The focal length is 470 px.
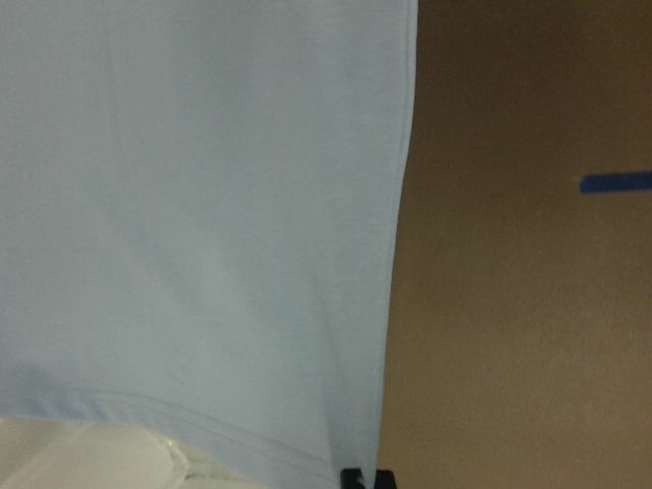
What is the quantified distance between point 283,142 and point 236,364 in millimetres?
92

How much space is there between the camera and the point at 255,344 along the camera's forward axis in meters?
0.188

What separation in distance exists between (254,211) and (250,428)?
3.47 inches

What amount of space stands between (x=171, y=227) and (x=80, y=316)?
2.82 inches

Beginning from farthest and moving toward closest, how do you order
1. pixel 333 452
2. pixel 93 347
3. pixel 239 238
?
pixel 93 347, pixel 239 238, pixel 333 452

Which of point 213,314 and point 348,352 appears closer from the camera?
point 348,352

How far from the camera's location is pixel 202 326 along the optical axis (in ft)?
0.657

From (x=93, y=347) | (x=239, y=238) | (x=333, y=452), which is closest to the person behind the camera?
(x=333, y=452)

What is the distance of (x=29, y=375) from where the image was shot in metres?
0.232

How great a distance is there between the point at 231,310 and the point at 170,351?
4.2 cm

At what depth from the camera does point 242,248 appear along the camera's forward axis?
189 millimetres

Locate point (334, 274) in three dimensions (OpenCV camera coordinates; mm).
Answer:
(3, 12, 177)

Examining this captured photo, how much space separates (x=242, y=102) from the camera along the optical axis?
180 mm

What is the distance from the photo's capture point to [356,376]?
17.2 centimetres

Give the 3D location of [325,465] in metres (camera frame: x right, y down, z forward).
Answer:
(-0.001, 0.081, 0.171)

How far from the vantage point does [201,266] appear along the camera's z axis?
195mm

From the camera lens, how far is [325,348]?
6.94 inches

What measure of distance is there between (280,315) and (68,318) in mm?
114

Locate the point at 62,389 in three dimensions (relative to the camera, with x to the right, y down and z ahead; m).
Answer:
(-0.131, 0.073, 0.232)

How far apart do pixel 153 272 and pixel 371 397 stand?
10.8 centimetres

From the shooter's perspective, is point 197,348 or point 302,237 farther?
point 197,348

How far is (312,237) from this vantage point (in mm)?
180

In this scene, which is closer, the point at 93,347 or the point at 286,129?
the point at 286,129
